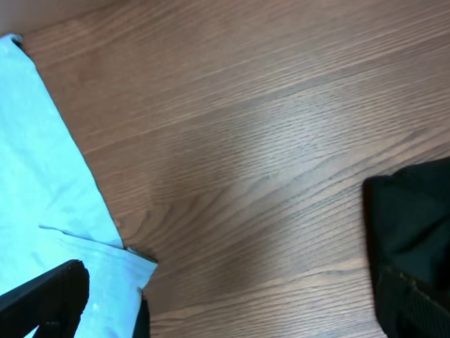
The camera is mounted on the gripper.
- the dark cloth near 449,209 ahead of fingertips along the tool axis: 8.5 inches
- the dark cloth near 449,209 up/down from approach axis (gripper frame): Down 4.7 inches
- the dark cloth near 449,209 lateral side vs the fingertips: Right
